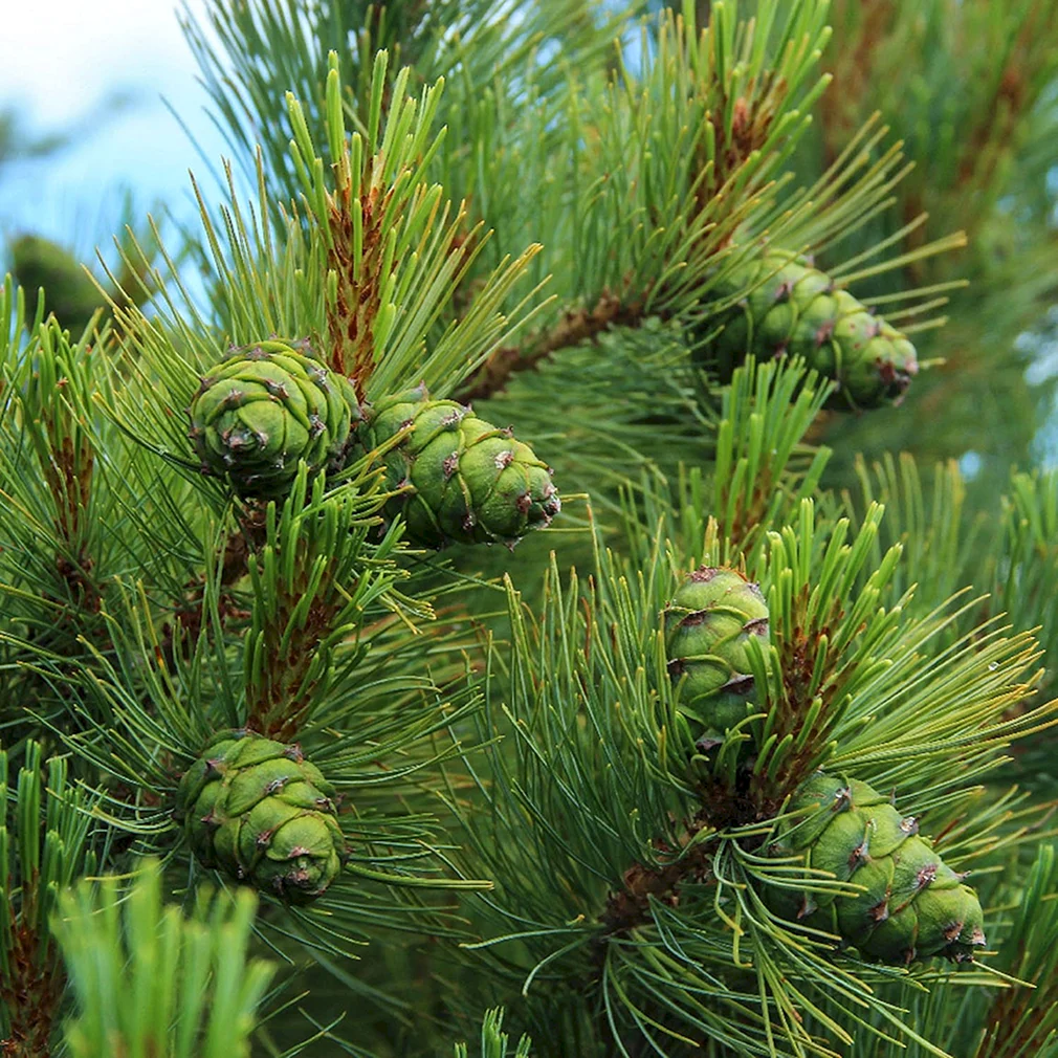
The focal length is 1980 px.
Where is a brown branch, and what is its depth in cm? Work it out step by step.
Pixel: (356, 288)
Edges: (356, 396), (365, 172)
Apparent size = sqrt((365 - 356)^2 + (396 - 172)^2) = 224 px
Real size: about 6.7 cm
Distance from the camera = focal length * real size / apparent size = 1980 * 6.7 / 224 = 59.2 cm
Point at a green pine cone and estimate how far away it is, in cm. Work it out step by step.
Pixel: (810, 332)
Edges: (717, 290), (913, 375)
Apparent size = sqrt((913 - 717)^2 + (375 - 290)^2) = 214 px
Real size: about 7.6 cm
Distance from the camera = focal length * real size / apparent size = 1980 * 7.6 / 214 = 70.3 cm
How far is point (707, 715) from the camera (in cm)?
55.9
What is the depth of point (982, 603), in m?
0.749
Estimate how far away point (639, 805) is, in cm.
59.7
